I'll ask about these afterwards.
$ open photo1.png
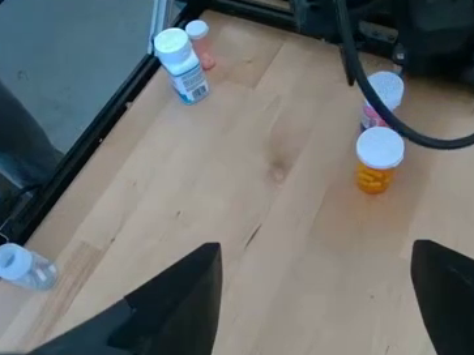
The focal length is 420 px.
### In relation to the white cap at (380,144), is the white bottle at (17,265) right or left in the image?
left

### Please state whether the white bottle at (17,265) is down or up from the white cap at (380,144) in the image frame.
down

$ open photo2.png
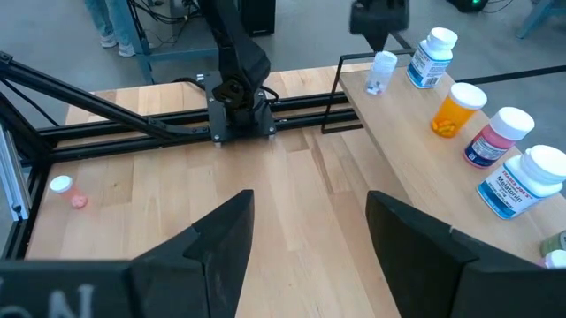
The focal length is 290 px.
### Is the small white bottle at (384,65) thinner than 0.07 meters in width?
yep

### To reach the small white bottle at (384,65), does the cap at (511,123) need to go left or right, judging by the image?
left

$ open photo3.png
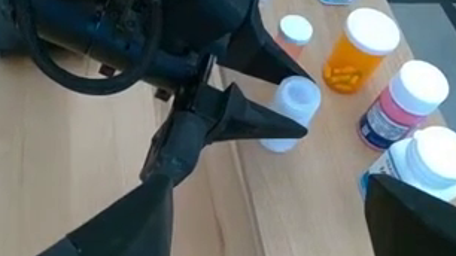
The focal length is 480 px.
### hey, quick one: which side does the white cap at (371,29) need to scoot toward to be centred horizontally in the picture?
left

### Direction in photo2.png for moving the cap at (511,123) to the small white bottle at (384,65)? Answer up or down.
up

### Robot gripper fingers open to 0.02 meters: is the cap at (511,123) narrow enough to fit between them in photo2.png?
nope

